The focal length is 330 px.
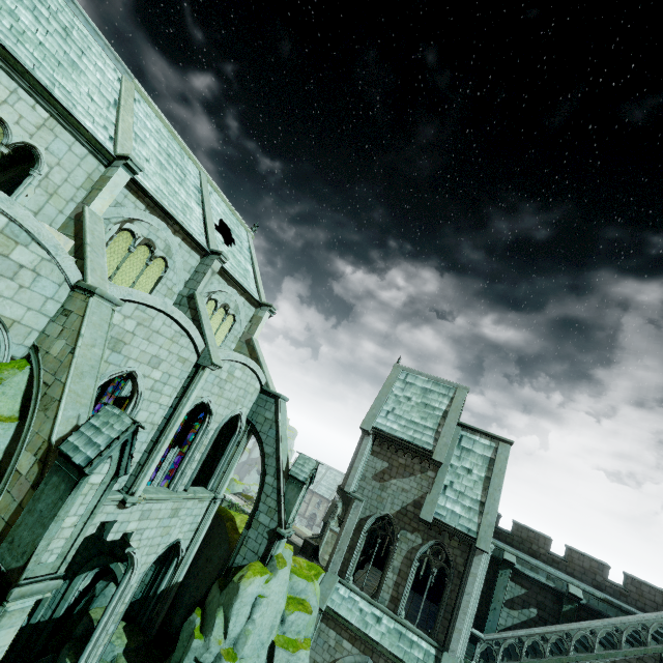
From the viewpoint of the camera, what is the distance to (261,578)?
15031 mm

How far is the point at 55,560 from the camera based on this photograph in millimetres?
6879

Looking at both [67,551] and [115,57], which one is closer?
[67,551]

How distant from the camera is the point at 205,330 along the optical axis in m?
15.5

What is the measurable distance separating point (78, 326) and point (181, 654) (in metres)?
14.6

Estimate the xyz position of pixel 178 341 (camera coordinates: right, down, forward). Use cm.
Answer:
(-640, 41, 1388)

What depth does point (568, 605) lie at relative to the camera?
59.6 ft

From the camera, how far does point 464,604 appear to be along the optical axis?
17000mm

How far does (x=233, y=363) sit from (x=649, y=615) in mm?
23129

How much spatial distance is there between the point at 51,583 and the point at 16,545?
1.08 metres

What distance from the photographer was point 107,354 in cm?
1145

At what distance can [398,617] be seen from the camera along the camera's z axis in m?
17.7

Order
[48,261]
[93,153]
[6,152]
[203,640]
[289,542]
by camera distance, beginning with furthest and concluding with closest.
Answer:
[289,542], [203,640], [93,153], [6,152], [48,261]

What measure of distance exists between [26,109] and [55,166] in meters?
1.64

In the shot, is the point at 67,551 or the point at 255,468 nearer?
the point at 67,551

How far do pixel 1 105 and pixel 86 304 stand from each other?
6740 millimetres

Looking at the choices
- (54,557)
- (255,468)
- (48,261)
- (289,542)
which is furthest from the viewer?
(255,468)

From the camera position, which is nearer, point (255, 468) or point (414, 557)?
point (414, 557)

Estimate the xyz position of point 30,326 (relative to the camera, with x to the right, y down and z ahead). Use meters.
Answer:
(-8.43, -0.13, 9.28)

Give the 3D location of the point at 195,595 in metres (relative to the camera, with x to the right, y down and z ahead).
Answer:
(-6.95, 13.45, 16.91)

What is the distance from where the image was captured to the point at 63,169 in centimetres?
1166

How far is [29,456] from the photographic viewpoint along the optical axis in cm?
767

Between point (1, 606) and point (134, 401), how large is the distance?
7116 millimetres
